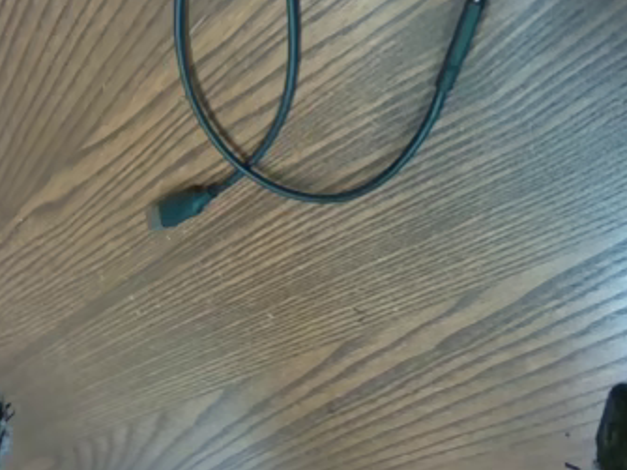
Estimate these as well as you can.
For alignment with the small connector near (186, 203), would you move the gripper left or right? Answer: Left for the small connector near (186, 203).
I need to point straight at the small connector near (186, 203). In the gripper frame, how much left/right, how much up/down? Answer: You'd move 2.5 in left and 2.5 in down.
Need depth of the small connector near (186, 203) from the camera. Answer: 12.3 in.
